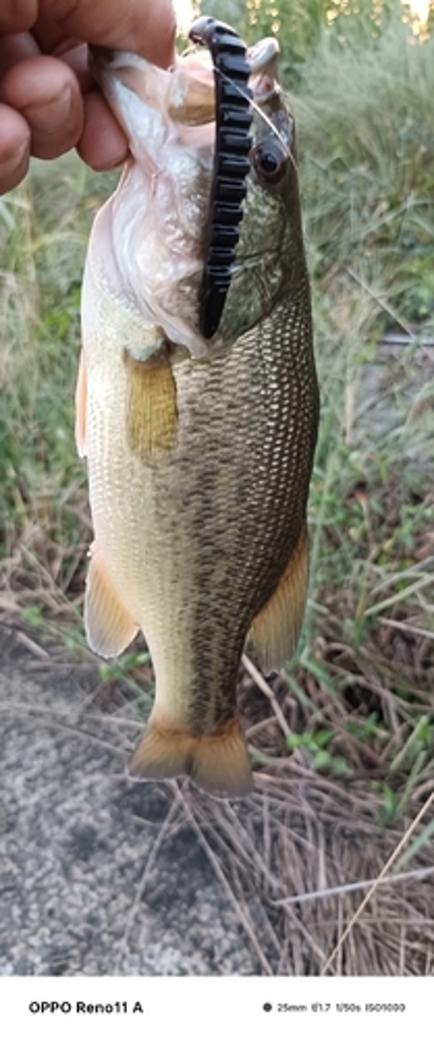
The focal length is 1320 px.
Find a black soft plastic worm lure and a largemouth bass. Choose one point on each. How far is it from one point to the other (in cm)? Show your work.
Black soft plastic worm lure: at (223, 162), depth ≈ 39.4 cm
Largemouth bass: at (196, 413), depth ≈ 46.1 cm
Gap across the image ≈ 7.0 cm
Depth gap = 46.1 - 39.4 = 6.7 cm
Distance = √(gap across the image² + depth gap²) = √(7.0² + 6.7²) = 9.7 cm
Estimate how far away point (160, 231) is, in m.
0.432
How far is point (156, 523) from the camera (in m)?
0.486
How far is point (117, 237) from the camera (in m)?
0.443
